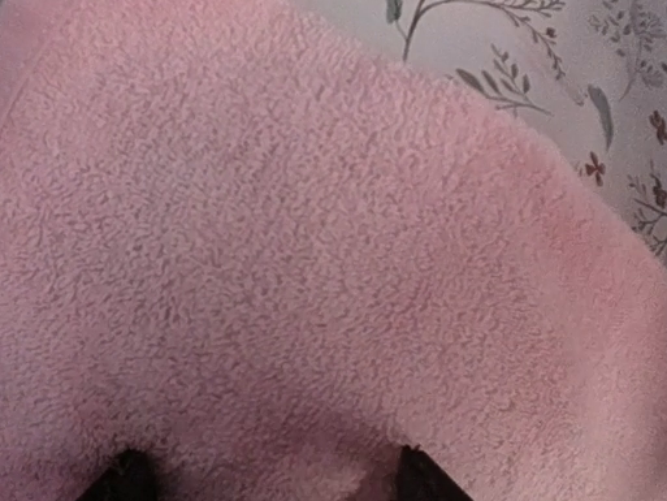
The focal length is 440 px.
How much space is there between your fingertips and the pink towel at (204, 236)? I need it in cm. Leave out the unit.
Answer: 5.7
